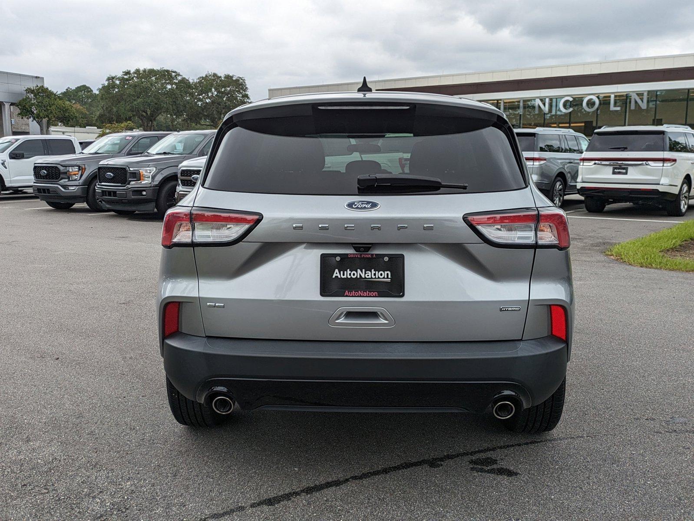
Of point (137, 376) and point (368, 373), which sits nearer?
point (368, 373)

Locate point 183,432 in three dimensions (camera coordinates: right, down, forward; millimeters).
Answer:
(-910, 956, 3684)

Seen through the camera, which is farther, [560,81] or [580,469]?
[560,81]

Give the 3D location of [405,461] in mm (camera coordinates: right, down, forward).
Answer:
(296, 1011, 3334)

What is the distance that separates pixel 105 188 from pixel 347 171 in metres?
13.1

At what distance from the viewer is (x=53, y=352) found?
511 cm

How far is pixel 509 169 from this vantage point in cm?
308

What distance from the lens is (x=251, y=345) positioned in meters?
2.88

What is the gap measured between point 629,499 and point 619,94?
42072 millimetres

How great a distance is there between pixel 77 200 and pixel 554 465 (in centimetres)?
1522

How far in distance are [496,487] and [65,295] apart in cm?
552

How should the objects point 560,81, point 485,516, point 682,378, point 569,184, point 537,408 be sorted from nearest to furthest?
point 485,516 → point 537,408 → point 682,378 → point 569,184 → point 560,81

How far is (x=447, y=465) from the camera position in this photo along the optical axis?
3.29 metres

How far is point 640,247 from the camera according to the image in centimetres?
1003

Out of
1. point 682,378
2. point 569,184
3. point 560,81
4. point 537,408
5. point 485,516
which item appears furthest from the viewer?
point 560,81

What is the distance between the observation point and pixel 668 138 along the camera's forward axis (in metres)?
14.5

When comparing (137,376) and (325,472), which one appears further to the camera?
(137,376)

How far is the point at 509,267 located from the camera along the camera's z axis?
2873mm

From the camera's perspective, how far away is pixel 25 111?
59.9 meters

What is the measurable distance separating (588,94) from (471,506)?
1705 inches

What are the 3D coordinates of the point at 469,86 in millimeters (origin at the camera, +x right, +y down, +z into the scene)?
(9026, -12842, 49000)

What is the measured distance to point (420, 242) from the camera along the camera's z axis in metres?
2.83

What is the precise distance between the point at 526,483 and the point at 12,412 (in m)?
2.97
